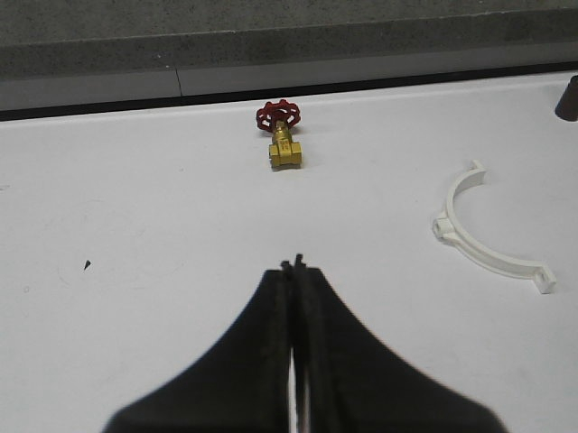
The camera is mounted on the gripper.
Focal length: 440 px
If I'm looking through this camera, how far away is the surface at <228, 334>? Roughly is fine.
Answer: approximately 9 cm
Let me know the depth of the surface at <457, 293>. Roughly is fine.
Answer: approximately 38 cm
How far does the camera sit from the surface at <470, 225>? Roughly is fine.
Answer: approximately 43 cm
